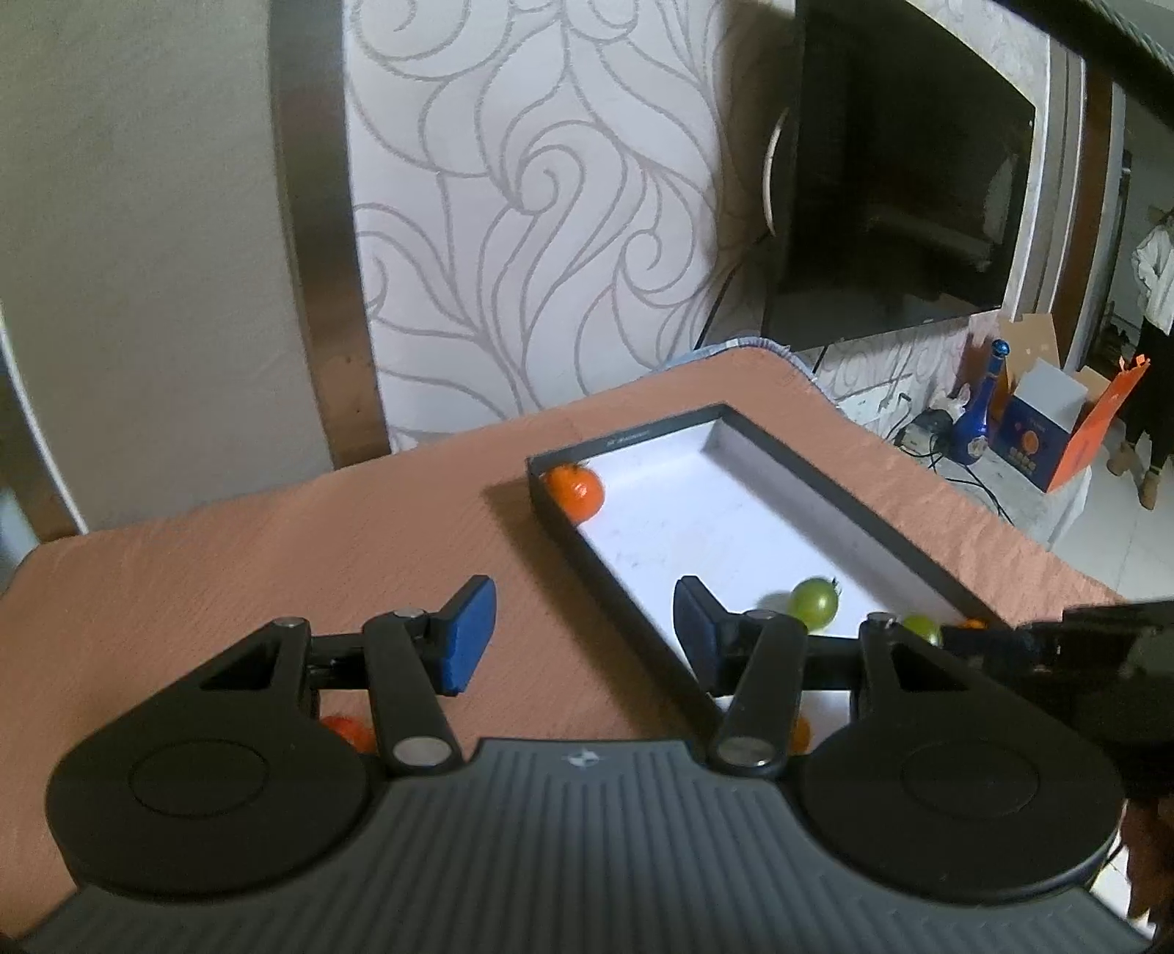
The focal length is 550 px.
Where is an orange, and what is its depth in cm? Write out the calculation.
Pixel: (572, 485)
Opposite edges: (561, 464), (593, 515)
Size in the image = sqrt((593 - 561)**2 + (515 - 464)**2) = 60 px
Real size ~ 3.9 cm
Distance = focal length * real size / size in the image = 550 * 3.9 / 60 = 35.8 cm
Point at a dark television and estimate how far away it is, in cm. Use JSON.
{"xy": [907, 140], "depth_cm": 57.9}
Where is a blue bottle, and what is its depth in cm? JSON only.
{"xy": [968, 439], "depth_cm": 107.0}
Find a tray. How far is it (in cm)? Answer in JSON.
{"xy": [711, 498], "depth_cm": 39.3}
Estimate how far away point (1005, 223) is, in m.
0.864
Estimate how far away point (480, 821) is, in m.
0.048
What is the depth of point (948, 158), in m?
0.648
